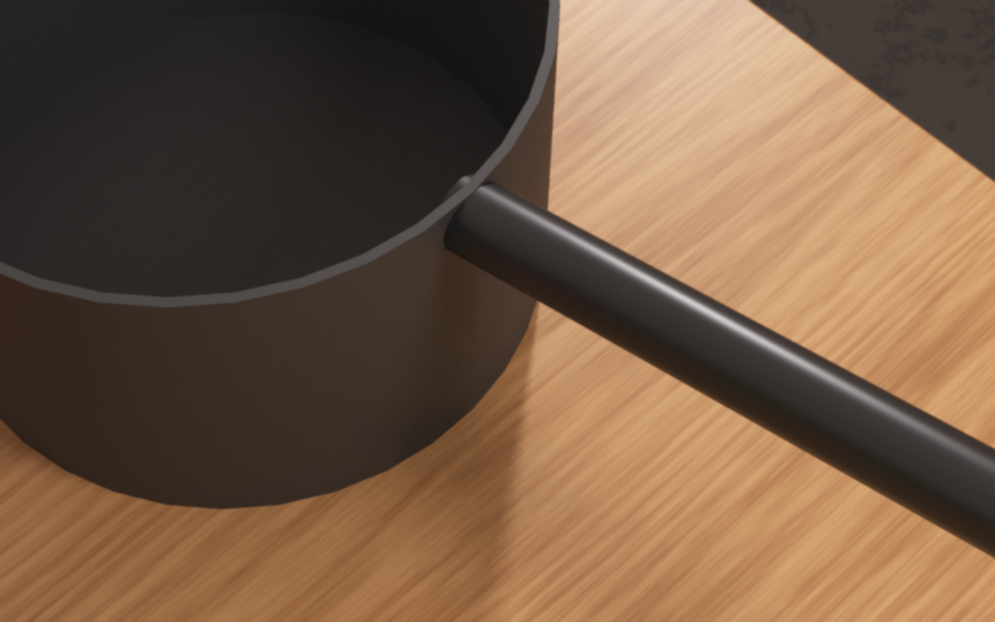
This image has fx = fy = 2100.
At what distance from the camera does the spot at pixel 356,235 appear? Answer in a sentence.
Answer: That's 67.6 cm.
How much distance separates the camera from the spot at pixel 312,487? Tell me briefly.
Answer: Approximately 62.3 cm.
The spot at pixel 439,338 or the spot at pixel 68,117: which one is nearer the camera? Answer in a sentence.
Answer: It's the spot at pixel 439,338.
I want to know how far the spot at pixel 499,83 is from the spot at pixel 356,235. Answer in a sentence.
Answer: I'd say 6.9 cm.
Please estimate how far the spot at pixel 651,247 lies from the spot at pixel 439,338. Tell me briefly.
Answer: About 11.1 cm, straight-line.
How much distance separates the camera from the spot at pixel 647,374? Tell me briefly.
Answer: 65.1 cm, roughly.
